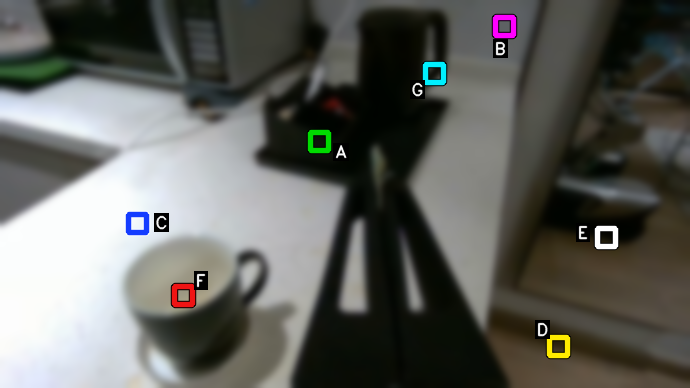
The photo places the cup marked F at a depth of 339 mm.
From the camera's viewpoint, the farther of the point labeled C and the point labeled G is the point labeled G.
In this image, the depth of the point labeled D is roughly 1277 mm.
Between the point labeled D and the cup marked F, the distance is 1309 mm.
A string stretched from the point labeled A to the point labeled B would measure 594 mm.
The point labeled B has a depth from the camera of 914 mm.
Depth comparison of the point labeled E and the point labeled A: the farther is the point labeled E.
